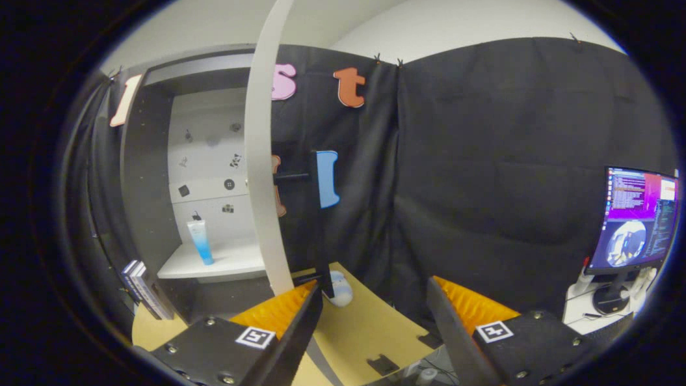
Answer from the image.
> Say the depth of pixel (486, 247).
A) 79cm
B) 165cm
A) 79cm
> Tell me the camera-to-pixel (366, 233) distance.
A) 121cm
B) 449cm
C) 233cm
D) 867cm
A) 121cm
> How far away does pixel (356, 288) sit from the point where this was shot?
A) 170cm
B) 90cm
B) 90cm
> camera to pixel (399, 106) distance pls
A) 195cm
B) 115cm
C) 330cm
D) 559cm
B) 115cm
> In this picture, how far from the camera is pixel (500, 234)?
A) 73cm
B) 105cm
A) 73cm
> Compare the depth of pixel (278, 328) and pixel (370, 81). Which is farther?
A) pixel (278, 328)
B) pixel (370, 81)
B) pixel (370, 81)
